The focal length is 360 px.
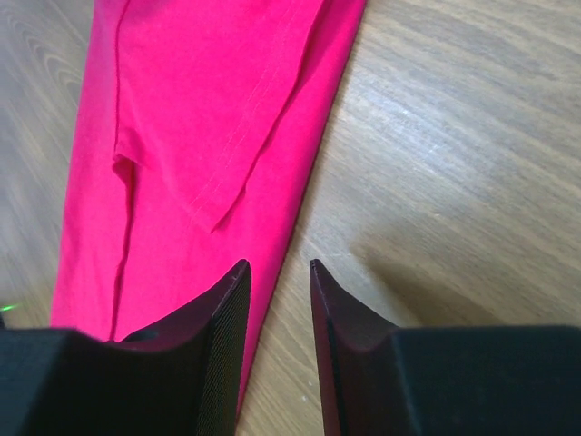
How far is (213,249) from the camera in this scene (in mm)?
226

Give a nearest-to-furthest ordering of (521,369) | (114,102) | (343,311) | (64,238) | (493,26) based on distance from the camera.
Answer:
(521,369) < (343,311) < (493,26) < (114,102) < (64,238)

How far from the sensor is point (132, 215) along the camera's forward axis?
0.282 m

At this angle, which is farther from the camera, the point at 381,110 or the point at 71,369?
the point at 381,110

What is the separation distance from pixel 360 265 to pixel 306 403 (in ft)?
0.286

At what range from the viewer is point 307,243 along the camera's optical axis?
19.0cm

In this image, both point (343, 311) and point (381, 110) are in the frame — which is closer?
point (343, 311)

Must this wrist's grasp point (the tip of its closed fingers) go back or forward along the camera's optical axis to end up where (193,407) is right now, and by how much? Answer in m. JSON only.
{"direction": "back", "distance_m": 0.085}

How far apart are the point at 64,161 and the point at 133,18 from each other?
195 millimetres

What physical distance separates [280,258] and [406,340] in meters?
0.164

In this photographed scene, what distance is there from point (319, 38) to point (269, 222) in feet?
0.310

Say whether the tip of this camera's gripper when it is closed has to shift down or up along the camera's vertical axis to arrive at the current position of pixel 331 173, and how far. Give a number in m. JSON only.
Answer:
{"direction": "up", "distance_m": 0.043}

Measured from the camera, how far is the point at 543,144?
0.415 ft

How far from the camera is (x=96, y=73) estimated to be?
0.953ft

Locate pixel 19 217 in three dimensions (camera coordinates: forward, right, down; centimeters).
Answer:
(45.9, -35.7, -0.3)

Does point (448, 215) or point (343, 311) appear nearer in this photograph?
point (343, 311)

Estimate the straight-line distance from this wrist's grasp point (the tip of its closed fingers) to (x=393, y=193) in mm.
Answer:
61

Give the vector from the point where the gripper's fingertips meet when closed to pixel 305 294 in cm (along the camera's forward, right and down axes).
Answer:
(4.3, 1.3, 2.1)

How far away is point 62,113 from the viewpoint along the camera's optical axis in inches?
14.31

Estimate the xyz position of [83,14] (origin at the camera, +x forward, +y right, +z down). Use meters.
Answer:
(0.325, -0.194, -0.190)

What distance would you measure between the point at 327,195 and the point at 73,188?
10.72 inches

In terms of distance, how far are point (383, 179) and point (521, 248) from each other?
0.061 m

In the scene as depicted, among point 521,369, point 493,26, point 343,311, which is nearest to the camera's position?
point 521,369

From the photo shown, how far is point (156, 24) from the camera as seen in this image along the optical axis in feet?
0.755

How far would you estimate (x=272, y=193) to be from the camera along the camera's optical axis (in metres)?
0.191

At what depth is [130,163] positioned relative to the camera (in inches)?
10.68

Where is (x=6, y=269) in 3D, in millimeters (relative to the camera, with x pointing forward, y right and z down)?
(503, -409, 71)
